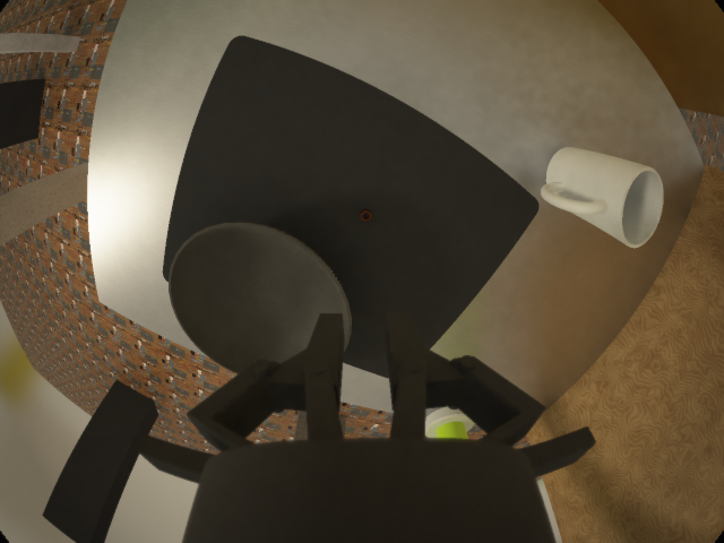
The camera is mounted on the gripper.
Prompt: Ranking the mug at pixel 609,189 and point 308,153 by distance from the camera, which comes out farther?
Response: Point 308,153

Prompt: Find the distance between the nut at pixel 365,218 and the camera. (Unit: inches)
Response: About 9.9 in

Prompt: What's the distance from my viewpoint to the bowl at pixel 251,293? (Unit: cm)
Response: About 29.2 cm

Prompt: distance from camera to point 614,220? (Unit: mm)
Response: About 146 mm

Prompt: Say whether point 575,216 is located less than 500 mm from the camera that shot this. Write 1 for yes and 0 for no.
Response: 1

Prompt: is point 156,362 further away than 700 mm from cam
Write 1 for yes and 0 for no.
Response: 1

